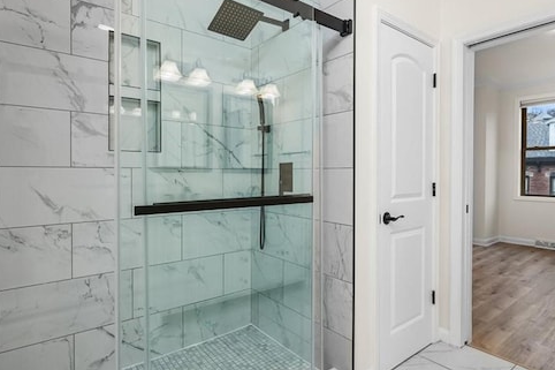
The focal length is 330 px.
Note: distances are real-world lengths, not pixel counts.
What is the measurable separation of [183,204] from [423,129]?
1715 millimetres

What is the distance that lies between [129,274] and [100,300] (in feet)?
3.45

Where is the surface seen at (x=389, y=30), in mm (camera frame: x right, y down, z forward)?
(694, -952, 1972)

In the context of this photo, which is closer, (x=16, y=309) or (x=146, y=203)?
(x=146, y=203)

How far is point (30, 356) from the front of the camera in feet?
6.02

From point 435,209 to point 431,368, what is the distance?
3.39ft

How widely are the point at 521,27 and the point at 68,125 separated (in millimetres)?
2800

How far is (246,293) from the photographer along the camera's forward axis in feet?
5.68

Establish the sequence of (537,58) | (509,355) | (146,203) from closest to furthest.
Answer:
(146,203), (509,355), (537,58)

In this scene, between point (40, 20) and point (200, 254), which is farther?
point (40, 20)

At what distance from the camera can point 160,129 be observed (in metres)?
1.24

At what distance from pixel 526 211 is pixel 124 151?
20.7 feet

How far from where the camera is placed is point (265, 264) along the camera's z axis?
181cm

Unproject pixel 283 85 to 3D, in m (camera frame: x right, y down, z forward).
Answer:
(0.04, -0.52, 1.70)

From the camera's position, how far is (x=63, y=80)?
1.87 meters

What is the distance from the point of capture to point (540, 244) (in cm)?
516

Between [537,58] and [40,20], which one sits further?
[537,58]

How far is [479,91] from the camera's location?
5.27m

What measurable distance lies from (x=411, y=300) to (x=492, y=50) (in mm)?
3560

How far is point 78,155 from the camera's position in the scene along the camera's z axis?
1934 millimetres

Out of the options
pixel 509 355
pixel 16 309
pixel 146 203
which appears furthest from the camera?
pixel 509 355

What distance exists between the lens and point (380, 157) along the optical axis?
1.92 meters

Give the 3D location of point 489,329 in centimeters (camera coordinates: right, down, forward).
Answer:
(166, 112, 255)
